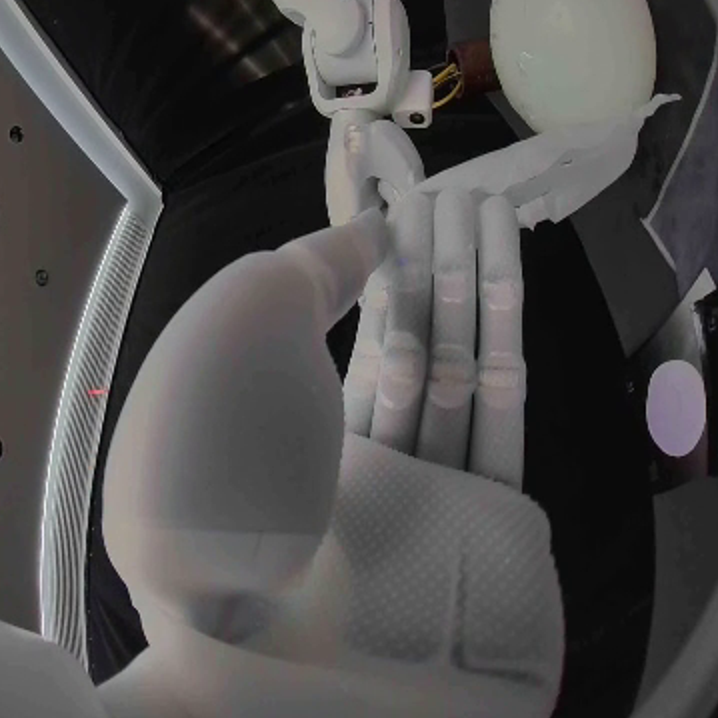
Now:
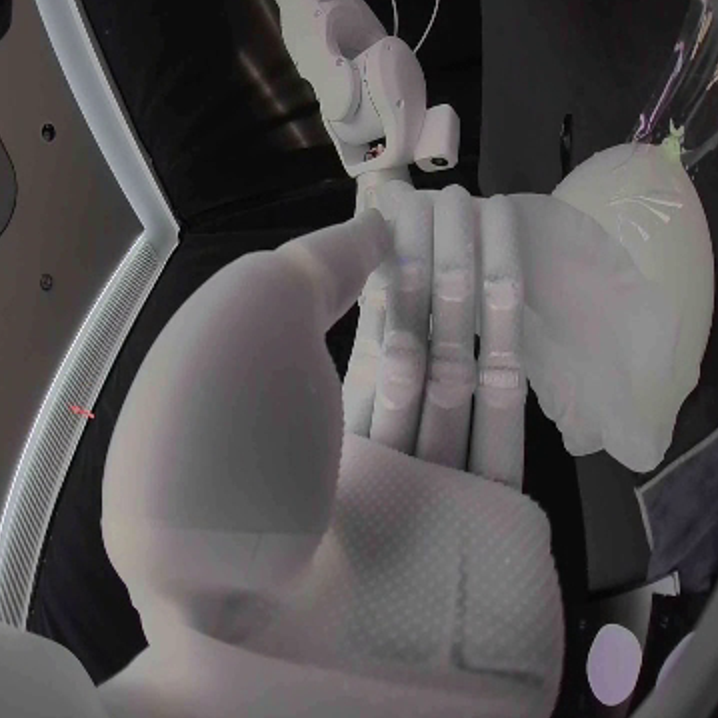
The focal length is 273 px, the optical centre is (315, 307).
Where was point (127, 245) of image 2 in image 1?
[113, 220]
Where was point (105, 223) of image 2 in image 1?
[88, 206]
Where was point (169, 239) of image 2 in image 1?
[152, 205]
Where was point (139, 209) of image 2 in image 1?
[119, 183]
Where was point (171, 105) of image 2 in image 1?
[132, 71]
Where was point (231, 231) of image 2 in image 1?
[212, 175]
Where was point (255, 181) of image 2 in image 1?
[228, 119]
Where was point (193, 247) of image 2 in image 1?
[177, 205]
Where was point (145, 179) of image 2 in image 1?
[118, 153]
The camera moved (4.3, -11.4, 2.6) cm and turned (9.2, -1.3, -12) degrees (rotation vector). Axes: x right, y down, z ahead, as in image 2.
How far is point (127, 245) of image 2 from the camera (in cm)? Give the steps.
Match in image 1: (113, 220)
Lens distortion: too large to triangulate
Depth by eye: about 124.5 cm
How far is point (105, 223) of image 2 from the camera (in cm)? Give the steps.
Match in image 1: (88, 206)
Lens distortion: too large to triangulate
Depth by eye: about 111.9 cm
